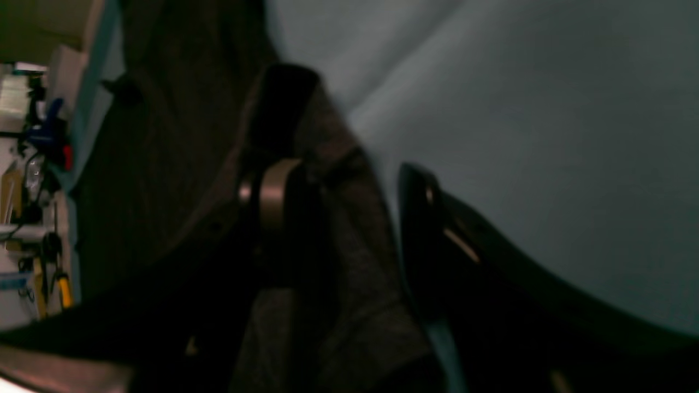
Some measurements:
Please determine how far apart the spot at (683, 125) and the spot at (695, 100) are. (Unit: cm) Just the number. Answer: 0.8
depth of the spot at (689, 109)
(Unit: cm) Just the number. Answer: 8.9
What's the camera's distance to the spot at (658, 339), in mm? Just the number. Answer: 46
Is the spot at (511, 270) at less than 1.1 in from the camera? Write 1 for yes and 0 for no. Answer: 0
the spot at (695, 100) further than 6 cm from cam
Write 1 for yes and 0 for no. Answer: 1
